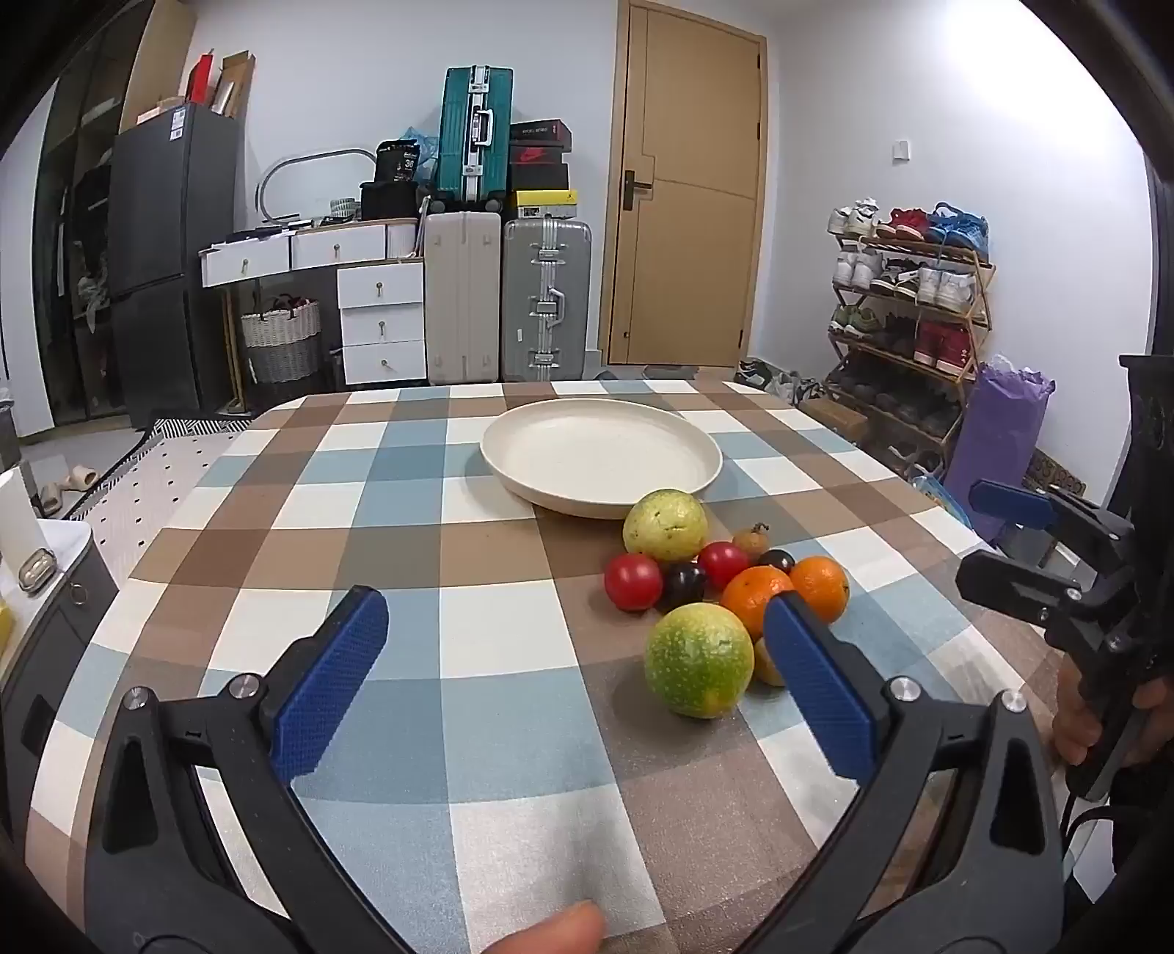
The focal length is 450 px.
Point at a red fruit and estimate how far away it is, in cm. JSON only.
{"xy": [633, 584], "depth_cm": 22.6}
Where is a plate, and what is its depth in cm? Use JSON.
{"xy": [572, 455], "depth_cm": 39.6}
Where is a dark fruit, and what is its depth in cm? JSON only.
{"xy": [687, 581], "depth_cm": 23.1}
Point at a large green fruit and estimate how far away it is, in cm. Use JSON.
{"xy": [698, 654], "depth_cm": 15.8}
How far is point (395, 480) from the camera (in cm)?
34.6
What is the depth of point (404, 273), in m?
1.523
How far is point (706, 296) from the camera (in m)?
2.365
